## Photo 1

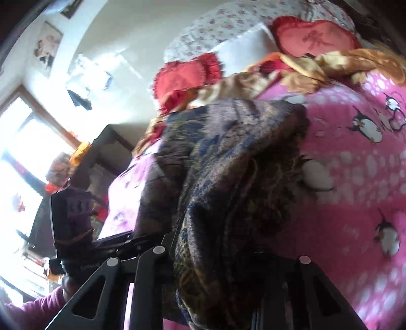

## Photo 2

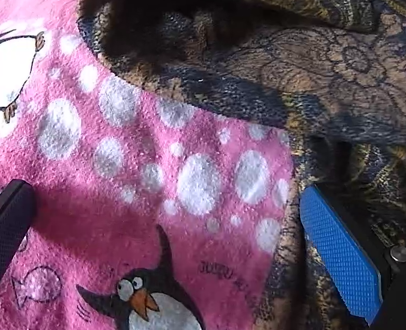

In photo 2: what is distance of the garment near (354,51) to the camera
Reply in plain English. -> Around 13.3cm.
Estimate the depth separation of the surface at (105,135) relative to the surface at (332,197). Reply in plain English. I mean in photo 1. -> By about 136.3cm.
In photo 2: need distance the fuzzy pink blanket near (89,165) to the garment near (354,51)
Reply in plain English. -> Somewhere around 12.8cm.
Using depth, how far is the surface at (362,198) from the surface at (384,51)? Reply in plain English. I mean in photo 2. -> ~7.1cm
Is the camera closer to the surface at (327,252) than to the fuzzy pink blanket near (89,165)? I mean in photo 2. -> yes
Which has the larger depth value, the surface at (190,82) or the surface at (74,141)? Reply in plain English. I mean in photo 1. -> The surface at (74,141) is the more distant one.
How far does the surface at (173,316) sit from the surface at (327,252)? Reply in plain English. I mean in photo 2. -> The distance is about 6.0cm.
